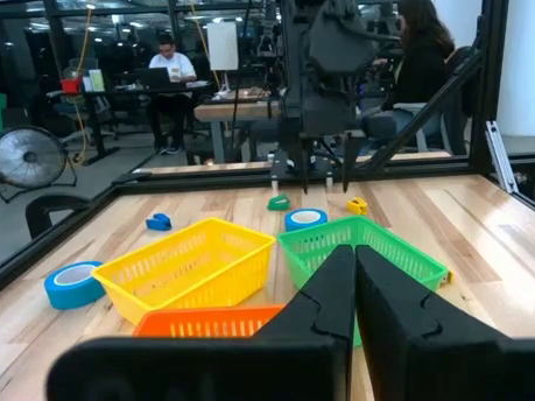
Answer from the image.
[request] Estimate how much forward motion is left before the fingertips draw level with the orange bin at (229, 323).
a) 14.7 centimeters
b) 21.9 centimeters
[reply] a) 14.7 centimeters
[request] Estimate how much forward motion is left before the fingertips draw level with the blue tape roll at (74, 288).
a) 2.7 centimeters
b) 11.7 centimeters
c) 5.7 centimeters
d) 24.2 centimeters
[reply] d) 24.2 centimeters
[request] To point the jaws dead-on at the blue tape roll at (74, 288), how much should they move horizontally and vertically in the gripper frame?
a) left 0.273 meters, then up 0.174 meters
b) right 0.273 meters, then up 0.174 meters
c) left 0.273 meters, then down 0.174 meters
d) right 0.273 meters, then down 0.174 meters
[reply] c) left 0.273 meters, then down 0.174 meters
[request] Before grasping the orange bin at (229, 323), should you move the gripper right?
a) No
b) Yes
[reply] a) No
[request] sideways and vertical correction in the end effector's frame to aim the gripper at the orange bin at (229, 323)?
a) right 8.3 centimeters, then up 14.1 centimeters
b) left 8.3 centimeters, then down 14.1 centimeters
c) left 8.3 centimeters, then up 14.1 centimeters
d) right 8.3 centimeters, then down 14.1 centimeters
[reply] b) left 8.3 centimeters, then down 14.1 centimeters
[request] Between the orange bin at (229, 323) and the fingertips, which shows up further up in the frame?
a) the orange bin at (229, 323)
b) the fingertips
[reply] b) the fingertips
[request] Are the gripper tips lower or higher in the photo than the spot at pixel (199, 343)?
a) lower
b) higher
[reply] b) higher
